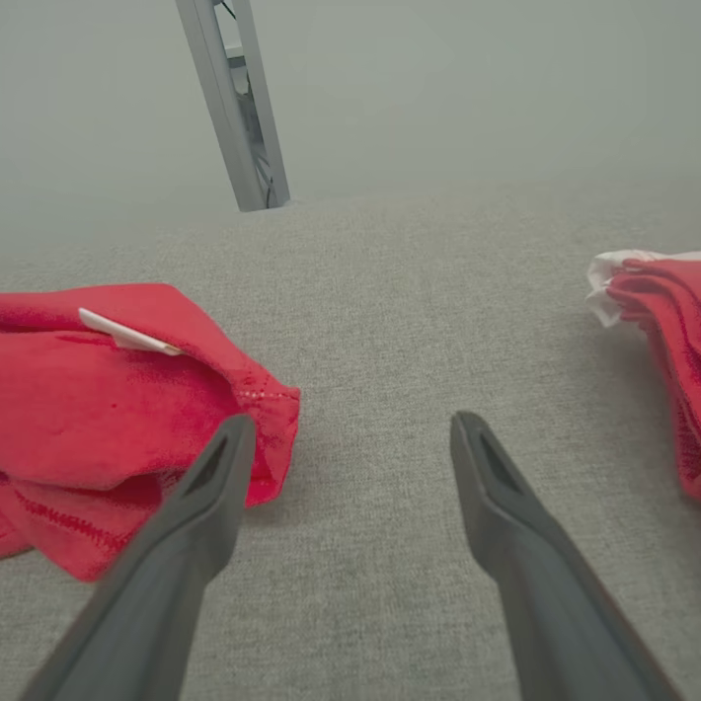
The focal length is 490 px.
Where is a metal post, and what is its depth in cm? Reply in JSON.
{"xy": [237, 109], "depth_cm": 58.9}
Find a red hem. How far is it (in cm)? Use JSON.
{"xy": [270, 401], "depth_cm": 14.4}
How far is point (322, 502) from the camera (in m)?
0.166
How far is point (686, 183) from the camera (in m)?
0.315
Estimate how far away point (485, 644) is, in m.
0.131
